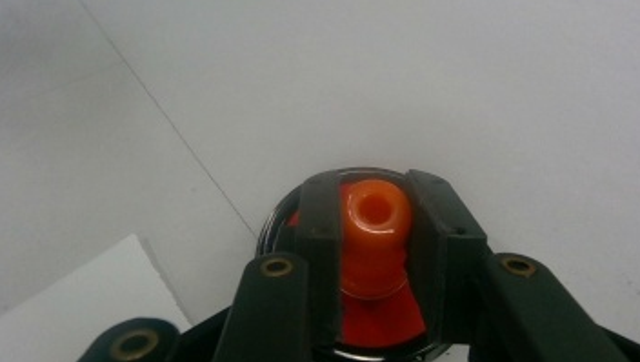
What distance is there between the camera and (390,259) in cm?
9.3

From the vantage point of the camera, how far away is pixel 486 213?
0.14 m

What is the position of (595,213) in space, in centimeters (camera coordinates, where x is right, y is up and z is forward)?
(10.2, -1.2, 14.1)

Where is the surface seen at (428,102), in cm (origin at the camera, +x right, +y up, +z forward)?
(5.0, 3.6, 17.8)

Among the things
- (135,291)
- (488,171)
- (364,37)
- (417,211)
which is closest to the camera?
(417,211)

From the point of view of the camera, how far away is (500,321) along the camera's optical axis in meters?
0.06

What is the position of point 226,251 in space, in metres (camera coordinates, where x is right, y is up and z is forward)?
(-0.032, -0.025, 0.138)

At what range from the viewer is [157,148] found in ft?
0.55

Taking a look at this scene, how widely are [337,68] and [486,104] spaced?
0.238 ft

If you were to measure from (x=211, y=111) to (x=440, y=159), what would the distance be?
0.10 metres

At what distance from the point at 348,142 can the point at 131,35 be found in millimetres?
136

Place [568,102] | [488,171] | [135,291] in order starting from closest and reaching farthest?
[135,291] < [488,171] < [568,102]

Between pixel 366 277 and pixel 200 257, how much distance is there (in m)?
0.07

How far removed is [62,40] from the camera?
0.695 feet

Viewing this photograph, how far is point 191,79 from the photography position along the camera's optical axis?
0.19m

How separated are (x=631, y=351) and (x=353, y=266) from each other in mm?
54

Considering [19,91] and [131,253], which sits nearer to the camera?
[131,253]

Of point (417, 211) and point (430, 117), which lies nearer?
point (417, 211)

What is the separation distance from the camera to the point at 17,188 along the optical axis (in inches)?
6.18

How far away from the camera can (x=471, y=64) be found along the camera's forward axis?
19.3 cm

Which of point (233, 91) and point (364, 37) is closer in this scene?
point (233, 91)

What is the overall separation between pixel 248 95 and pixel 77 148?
0.07 meters

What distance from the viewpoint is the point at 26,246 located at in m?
0.14
